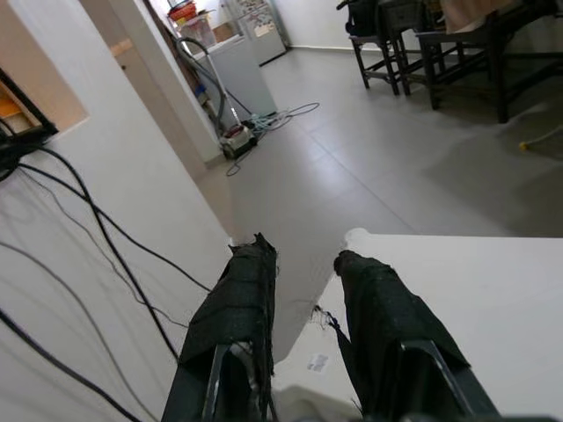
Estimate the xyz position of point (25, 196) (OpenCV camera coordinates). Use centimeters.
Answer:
(-35.5, -2.5, 49.6)

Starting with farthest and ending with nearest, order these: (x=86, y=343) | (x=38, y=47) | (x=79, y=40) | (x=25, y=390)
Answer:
(x=79, y=40), (x=38, y=47), (x=86, y=343), (x=25, y=390)

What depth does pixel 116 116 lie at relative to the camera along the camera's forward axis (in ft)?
3.152

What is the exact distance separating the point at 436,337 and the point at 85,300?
0.555 m

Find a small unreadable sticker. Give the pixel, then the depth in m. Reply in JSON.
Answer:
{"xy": [318, 361], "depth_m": 0.534}

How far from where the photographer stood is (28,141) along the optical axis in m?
0.547

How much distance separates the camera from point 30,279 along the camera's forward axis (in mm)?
435

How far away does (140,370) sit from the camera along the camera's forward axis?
56.1cm

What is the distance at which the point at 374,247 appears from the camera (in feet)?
2.238

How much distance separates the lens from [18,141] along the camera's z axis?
52.9 centimetres

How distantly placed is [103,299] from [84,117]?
0.445 metres

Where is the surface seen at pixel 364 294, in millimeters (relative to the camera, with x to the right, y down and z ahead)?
(18, 18, 82)

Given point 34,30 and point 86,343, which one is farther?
point 34,30

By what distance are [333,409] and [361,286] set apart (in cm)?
46.4

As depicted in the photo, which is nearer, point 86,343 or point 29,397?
point 29,397

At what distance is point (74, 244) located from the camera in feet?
1.801

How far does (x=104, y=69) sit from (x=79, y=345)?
0.867 metres

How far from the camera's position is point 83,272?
538mm
